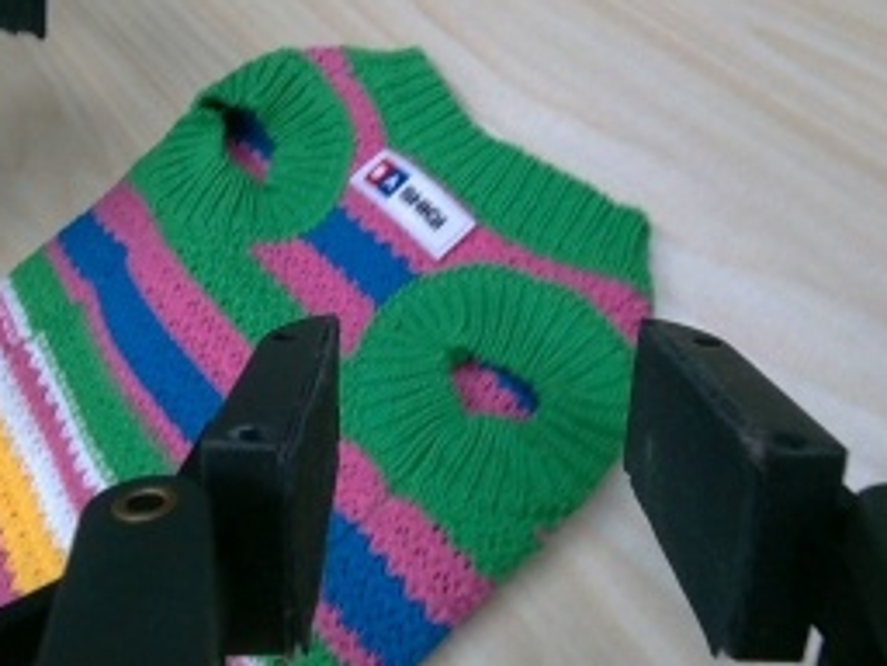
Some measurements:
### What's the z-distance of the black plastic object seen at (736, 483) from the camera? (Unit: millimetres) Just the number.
89

